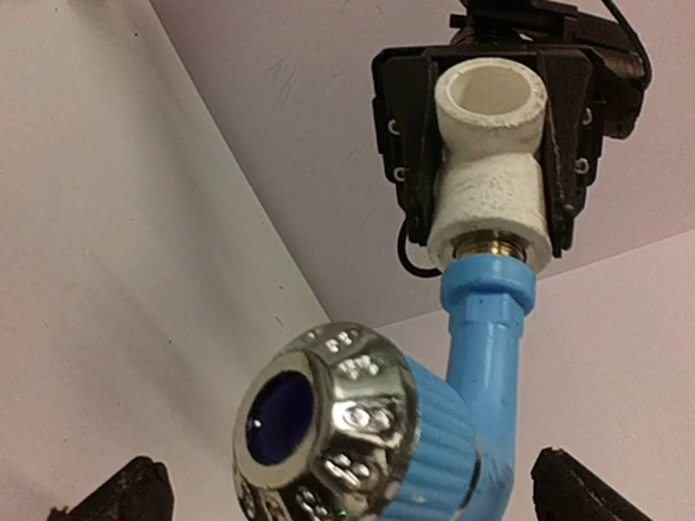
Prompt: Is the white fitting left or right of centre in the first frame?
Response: right

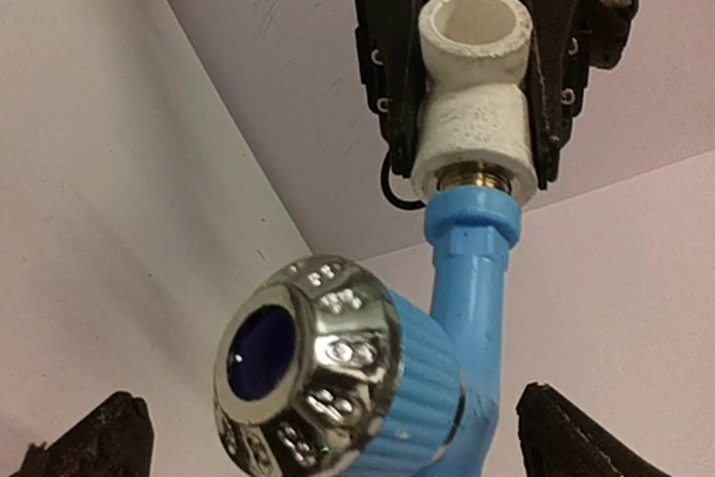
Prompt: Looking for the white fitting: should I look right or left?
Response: right

